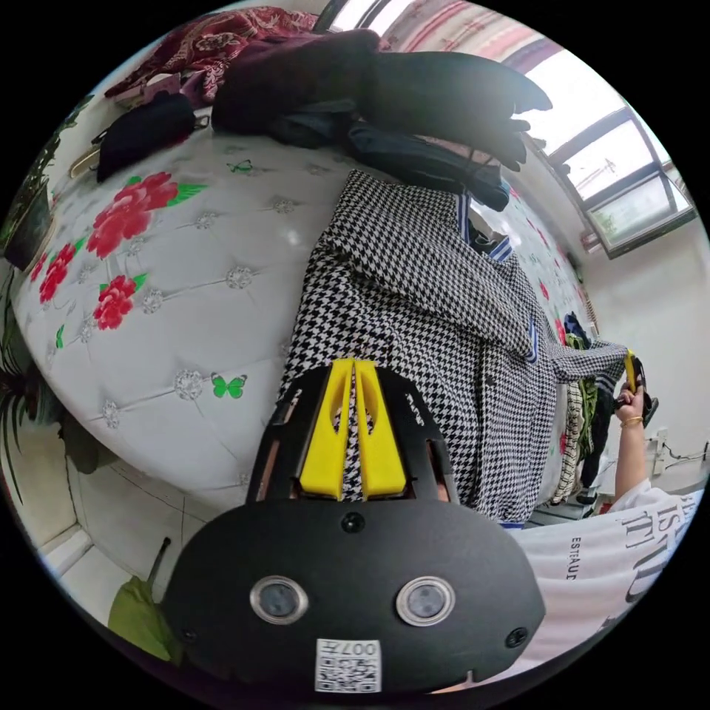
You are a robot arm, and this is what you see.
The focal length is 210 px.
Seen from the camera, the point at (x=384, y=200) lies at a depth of 282 millimetres.
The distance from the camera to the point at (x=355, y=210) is 248 millimetres.
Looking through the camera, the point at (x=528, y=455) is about 321 millimetres away.
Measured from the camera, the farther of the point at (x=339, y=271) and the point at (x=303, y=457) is the point at (x=339, y=271).
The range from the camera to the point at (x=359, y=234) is 237 millimetres.
